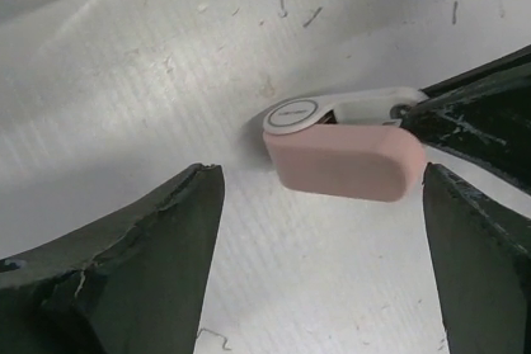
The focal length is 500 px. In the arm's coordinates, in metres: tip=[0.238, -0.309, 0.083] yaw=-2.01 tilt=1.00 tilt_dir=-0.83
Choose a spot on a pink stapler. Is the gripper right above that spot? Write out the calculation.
Pink stapler: at (334, 145)
Spot straight below the gripper: (241, 158)
Gap right in the picture ≈ 0.015 m
Gap up in the picture ≈ 0.008 m
Picture right, in the arm's axes = (cos(yaw), sin(yaw)) = (cos(-2.01), sin(-2.01)) = (-0.425, -0.905)
Picture up, in the arm's axes = (-sin(yaw), cos(yaw)) = (0.905, -0.425)
Move = gap right × picture right + gap up × picture up = 0.015 × (-0.425, -0.905) + 0.008 × (0.905, -0.425) = (0.001, -0.017) m
Target = tip + move = (0.238, -0.309) + (0.001, -0.017) = (0.239, -0.326) m
Distance to move = √(0.001² + (-0.017)²) = 0.017 m
Lined up (within 0.02 m)? 0.017 < 0.02, so yes
